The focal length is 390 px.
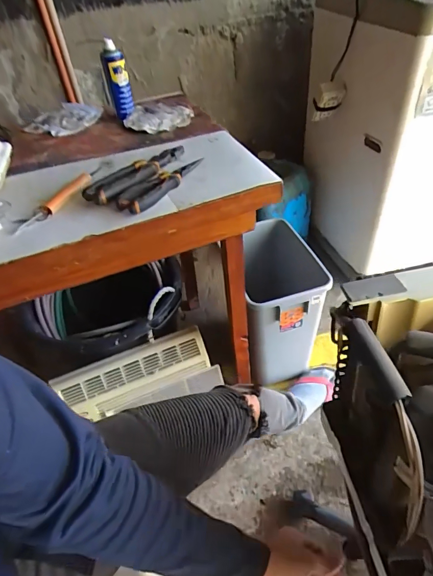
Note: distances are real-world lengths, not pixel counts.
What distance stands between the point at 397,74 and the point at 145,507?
1140 millimetres

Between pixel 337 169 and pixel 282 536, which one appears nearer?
pixel 282 536

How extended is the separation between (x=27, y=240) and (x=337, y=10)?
3.920ft

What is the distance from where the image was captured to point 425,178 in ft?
4.269

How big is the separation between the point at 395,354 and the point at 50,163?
2.382 ft

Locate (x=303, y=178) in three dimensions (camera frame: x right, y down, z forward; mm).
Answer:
(309, -389, 1385)

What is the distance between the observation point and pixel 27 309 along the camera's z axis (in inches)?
41.34

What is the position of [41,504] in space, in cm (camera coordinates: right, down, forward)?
(-16.6, 20.6, 37.0)

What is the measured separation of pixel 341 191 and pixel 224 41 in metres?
0.648

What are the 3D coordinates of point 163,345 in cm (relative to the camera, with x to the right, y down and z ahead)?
(-14.1, 15.5, 104.0)

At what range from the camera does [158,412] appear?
24.66 inches

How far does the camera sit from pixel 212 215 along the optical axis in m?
0.656

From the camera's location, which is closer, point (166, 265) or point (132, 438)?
point (132, 438)

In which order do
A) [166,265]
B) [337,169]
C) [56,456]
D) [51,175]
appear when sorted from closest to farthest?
[56,456] < [51,175] < [166,265] < [337,169]

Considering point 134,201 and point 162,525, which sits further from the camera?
point 134,201

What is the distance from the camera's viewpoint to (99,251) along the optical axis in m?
0.620

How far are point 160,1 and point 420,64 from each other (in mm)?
809

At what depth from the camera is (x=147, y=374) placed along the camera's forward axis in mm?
1024

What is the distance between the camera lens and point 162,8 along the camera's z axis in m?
1.228

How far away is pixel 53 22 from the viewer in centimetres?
115.7

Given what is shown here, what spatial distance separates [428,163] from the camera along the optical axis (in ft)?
4.066

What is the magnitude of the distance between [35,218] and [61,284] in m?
0.115

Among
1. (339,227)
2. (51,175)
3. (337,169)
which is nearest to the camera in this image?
(51,175)
